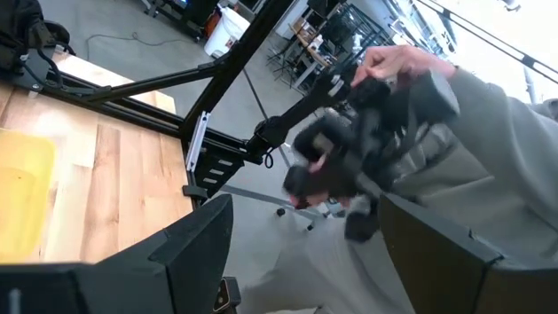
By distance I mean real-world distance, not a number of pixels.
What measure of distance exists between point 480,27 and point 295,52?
9.054 ft

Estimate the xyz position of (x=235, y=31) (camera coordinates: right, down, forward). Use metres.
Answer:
(-0.547, -1.582, 3.624)

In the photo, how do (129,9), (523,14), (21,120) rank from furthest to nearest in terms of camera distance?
(523,14), (129,9), (21,120)

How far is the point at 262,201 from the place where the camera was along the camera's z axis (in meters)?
2.332

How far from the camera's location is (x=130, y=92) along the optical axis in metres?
0.632

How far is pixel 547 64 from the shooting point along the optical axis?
11.528 ft

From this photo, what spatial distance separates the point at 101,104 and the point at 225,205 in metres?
0.669

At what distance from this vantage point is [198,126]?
717 millimetres

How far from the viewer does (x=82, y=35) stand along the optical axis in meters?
2.354

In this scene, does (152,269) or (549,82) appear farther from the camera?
(549,82)

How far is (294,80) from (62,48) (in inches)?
189.78

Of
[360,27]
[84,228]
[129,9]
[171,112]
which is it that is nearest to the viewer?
[84,228]

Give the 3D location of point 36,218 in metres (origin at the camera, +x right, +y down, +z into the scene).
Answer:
(-0.345, 0.088, 0.409)

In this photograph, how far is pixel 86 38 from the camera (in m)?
2.363

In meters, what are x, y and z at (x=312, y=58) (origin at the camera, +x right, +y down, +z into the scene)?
(0.584, -1.695, 4.966)

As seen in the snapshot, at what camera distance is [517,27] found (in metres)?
3.638

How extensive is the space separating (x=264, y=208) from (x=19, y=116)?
6.176 feet

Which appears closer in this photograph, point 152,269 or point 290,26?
point 152,269

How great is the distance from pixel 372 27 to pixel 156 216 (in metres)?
5.089

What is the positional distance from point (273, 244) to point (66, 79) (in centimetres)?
169.9

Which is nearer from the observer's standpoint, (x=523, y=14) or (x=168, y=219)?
(x=168, y=219)

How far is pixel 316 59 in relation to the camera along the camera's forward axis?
479.5 centimetres

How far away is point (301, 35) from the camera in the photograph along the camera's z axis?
15.832ft
